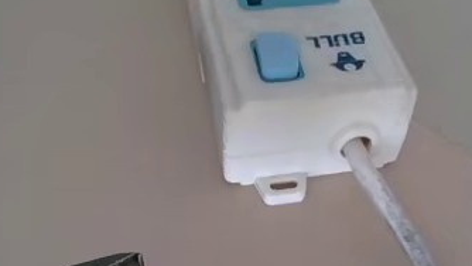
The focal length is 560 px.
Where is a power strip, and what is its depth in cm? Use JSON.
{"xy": [304, 71], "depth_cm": 17.0}
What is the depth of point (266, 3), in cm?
18.7
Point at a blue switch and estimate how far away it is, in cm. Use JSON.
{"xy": [276, 50], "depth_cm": 16.8}
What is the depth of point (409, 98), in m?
0.173
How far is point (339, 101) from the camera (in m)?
0.167
